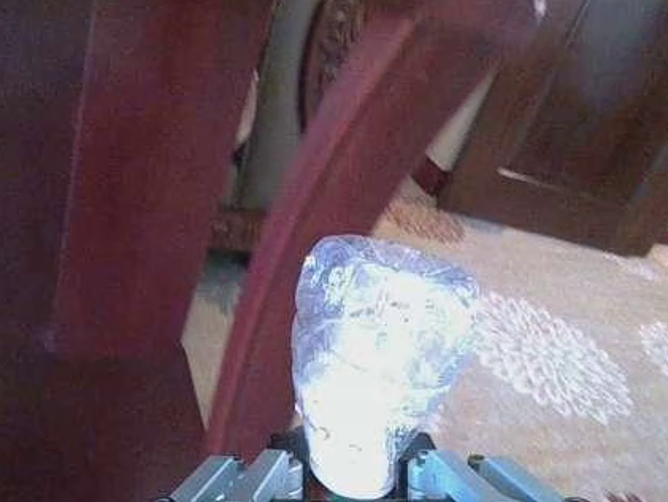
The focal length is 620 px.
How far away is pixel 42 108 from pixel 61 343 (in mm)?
322

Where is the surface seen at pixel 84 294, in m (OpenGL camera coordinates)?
(-0.326, -0.057, -0.801)

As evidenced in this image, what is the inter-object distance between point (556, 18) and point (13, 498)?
1736 millimetres

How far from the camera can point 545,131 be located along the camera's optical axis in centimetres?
195.8

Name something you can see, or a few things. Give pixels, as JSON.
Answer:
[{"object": "clear plastic bottle", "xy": [386, 347]}]

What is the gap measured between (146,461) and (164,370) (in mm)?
165

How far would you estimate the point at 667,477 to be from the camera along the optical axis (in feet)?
3.892

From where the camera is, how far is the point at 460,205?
2038 millimetres

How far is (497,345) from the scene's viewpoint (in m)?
1.407

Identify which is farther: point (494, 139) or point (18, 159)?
point (494, 139)

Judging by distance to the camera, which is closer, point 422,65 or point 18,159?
point 422,65

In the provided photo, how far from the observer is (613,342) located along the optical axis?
1.622m

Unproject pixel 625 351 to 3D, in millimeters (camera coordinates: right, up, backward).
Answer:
(754, -262, -1601)

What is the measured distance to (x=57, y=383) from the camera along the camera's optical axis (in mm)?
783

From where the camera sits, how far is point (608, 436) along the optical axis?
124.5 centimetres

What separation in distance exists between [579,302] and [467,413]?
2.536 ft

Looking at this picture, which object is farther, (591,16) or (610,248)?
(610,248)

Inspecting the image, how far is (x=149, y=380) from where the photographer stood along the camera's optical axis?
33.20 inches
